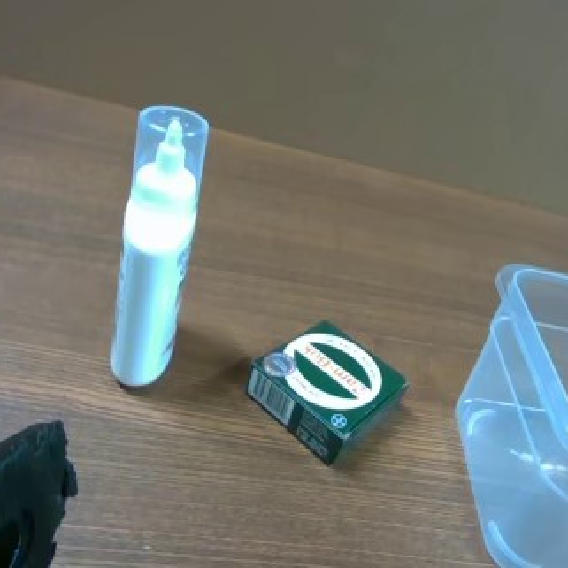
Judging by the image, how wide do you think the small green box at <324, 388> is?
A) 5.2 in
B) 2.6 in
B
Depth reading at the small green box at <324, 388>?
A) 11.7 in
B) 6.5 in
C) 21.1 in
A
